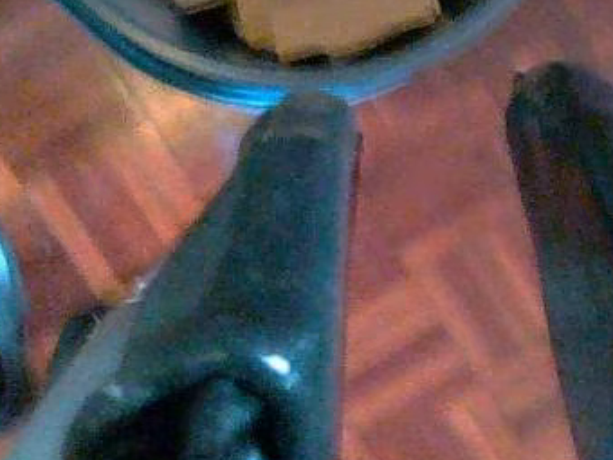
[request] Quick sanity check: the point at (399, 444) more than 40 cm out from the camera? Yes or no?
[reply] yes
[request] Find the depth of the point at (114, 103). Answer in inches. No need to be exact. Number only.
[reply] 25
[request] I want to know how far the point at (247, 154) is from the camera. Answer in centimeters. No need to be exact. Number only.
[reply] 8
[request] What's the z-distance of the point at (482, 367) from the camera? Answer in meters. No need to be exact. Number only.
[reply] 0.69
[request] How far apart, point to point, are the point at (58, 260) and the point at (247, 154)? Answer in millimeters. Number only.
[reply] 624
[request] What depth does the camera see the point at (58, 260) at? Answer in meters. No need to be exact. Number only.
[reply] 0.66
